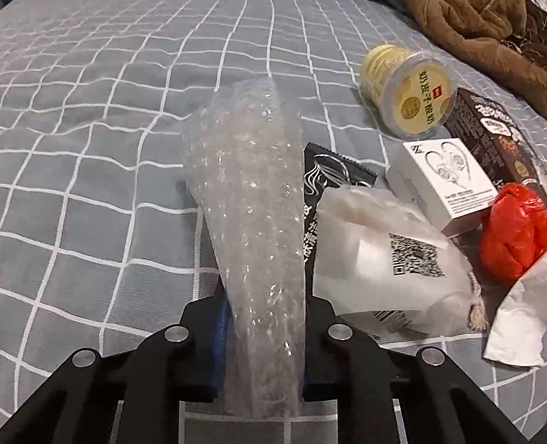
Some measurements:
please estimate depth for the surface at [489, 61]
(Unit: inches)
18 in

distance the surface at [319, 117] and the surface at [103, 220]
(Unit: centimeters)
19 cm

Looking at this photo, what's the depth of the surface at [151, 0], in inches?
16 in

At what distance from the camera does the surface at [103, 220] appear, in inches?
6 in

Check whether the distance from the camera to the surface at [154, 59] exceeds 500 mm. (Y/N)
N

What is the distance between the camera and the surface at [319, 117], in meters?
0.25 m

